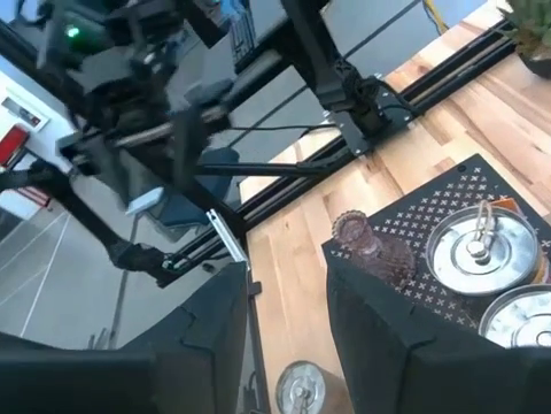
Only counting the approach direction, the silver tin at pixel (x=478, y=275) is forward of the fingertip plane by 6 inches.
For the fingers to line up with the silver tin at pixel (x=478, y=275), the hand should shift 6 inches right.
